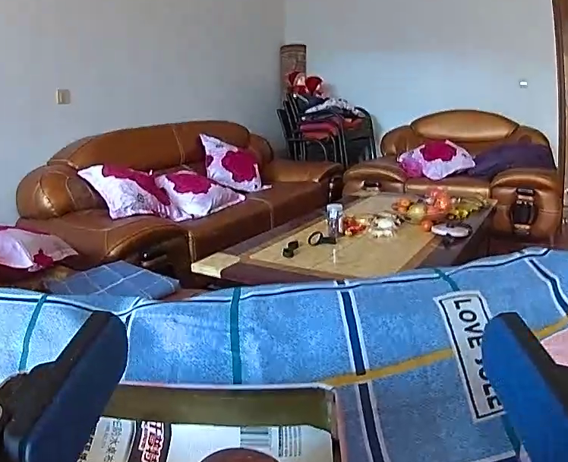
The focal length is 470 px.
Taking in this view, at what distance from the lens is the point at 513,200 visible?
277.5 cm

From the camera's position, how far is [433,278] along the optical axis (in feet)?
1.110

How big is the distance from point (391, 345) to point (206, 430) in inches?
5.06

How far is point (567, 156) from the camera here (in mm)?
3499

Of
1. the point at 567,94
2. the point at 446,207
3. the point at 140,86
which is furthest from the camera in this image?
the point at 567,94

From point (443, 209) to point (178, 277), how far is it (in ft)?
3.968

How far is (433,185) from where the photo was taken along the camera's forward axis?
296.0cm

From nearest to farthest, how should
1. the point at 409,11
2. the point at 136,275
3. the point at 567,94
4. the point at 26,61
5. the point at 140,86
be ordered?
the point at 136,275
the point at 26,61
the point at 140,86
the point at 567,94
the point at 409,11

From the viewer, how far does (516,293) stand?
311 mm

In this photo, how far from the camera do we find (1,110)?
7.232 feet

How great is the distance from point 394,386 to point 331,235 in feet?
4.906

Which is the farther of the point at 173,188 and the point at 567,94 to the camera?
the point at 567,94

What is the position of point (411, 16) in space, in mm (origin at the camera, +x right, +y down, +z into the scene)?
(1171, -1948, 3836)

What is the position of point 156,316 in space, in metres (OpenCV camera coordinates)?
(-0.092, 0.062, 0.323)

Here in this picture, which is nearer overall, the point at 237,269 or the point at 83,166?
the point at 237,269

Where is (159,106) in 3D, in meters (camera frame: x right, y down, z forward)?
(-0.906, -0.890, 3.215)

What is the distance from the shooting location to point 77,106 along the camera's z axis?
2.648 meters

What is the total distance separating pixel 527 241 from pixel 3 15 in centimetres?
350.0

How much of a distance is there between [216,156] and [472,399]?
2.950 meters

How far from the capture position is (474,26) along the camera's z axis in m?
3.598

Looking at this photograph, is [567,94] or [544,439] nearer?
[544,439]

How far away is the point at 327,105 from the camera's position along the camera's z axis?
12.892 feet

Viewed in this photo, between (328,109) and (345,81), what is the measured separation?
0.569m
